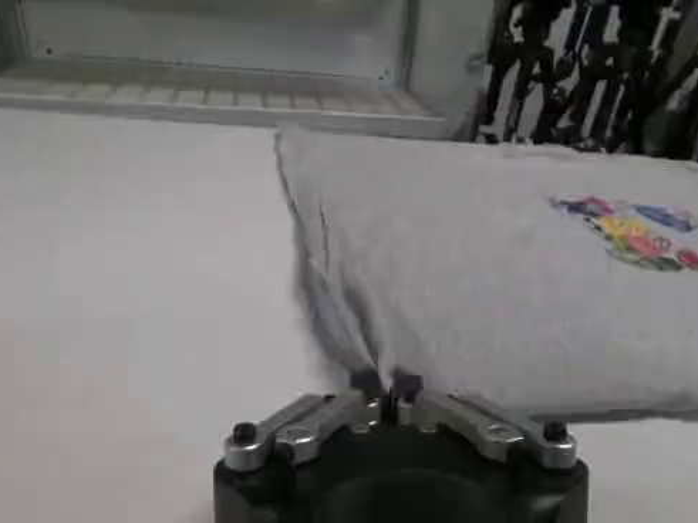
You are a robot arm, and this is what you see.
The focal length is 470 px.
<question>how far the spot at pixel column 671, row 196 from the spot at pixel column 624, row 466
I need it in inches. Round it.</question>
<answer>17 in</answer>
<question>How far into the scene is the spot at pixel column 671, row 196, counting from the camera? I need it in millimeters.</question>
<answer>514 mm</answer>
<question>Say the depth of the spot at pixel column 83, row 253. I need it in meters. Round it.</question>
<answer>0.31 m</answer>
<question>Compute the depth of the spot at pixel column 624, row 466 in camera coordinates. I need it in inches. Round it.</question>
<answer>8 in</answer>
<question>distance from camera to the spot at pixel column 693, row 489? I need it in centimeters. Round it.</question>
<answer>19 cm</answer>
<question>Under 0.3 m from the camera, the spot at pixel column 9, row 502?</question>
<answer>Yes</answer>
